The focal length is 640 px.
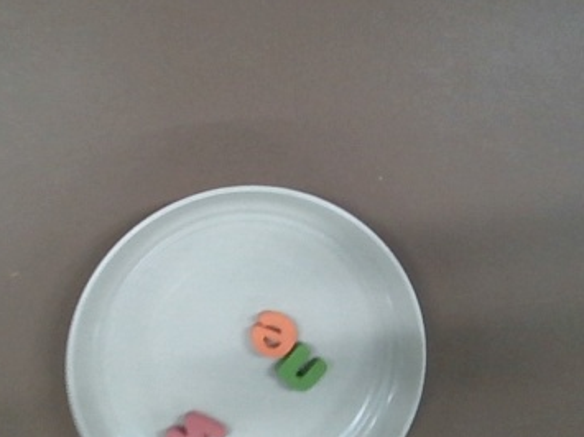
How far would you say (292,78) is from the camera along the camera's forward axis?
363mm

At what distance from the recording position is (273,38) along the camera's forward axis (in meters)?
0.359

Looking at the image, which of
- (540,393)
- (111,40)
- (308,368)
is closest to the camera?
(111,40)

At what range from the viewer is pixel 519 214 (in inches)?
15.34

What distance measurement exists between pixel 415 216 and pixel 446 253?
30 millimetres

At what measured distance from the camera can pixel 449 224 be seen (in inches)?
15.11

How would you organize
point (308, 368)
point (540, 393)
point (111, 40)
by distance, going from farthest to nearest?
point (540, 393) → point (308, 368) → point (111, 40)

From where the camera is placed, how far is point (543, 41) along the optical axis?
0.384m

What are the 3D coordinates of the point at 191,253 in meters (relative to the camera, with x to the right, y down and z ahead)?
(-0.056, 0.020, 0.352)

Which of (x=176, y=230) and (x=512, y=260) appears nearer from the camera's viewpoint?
(x=176, y=230)

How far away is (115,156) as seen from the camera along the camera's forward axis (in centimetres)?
35.0

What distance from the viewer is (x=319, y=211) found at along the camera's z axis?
0.350 metres

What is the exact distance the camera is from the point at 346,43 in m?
0.366

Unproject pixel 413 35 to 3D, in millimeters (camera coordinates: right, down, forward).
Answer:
(69, -104, 372)

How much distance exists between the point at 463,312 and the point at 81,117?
0.250m

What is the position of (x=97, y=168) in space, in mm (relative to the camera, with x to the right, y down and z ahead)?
(-108, -28, 349)

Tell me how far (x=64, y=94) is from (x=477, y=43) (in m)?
0.235

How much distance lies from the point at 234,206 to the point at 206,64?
0.264 feet

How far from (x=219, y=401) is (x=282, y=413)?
38 mm

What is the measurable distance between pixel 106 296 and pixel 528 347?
10.06 inches

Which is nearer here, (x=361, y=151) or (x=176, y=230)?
(x=176, y=230)

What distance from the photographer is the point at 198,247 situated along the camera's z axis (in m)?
0.353

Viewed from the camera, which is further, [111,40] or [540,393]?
[540,393]
